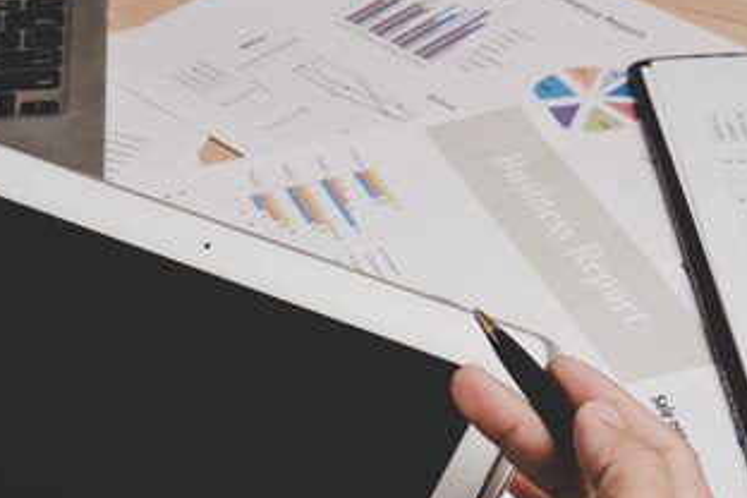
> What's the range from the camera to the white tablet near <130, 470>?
About 593 mm
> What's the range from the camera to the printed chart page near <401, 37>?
About 756 mm
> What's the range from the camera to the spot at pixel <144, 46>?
About 756 mm
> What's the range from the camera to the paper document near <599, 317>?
About 669 mm
